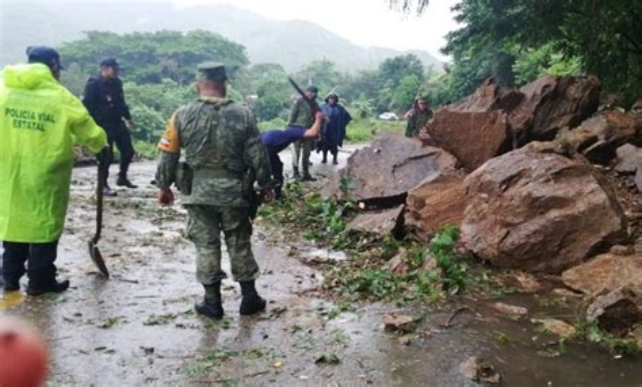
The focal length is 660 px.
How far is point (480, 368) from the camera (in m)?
3.922
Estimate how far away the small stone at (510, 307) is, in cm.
503.5
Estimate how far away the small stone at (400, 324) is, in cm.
466.4
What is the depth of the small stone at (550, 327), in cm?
465.2
